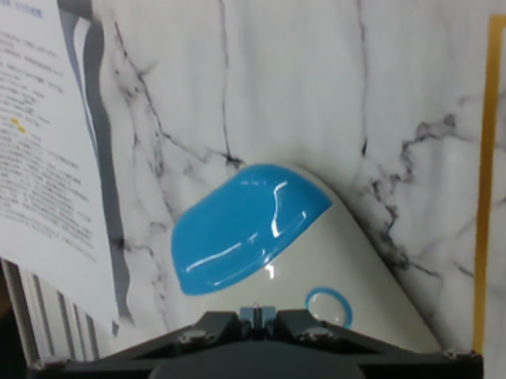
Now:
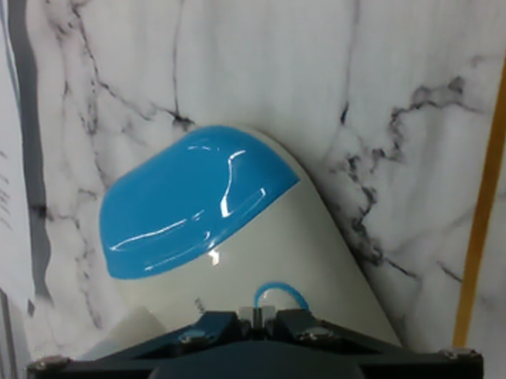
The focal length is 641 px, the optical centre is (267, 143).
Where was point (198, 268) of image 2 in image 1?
[257, 281]
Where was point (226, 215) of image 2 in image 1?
[277, 235]
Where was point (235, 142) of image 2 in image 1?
[278, 176]
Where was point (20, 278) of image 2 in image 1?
[104, 303]
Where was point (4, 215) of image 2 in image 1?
[88, 249]
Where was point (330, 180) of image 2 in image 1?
[359, 202]
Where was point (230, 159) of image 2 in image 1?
[276, 190]
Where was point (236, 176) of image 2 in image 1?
[281, 204]
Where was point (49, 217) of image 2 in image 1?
[126, 248]
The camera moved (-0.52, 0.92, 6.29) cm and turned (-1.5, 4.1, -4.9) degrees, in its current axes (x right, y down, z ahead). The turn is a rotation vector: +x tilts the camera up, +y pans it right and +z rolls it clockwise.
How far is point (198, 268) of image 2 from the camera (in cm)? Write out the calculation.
Match in image 1: (257, 281)
Lens distortion: small
Without the rotation = (257, 281) rotated by (1.5, -4.1, 4.9) degrees = (200, 261)
Parallax in y = 261 - 268 = -7 px, too small to triangulate
Depth by eye ~ 29.7 cm
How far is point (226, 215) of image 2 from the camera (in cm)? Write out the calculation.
Match in image 1: (277, 235)
Lens distortion: small
Without the rotation = (277, 235) rotated by (1.5, -4.1, 4.9) degrees = (224, 217)
Parallax in x = 224 - 226 = -2 px, too small to triangulate
Depth by eye ~ 27.7 cm
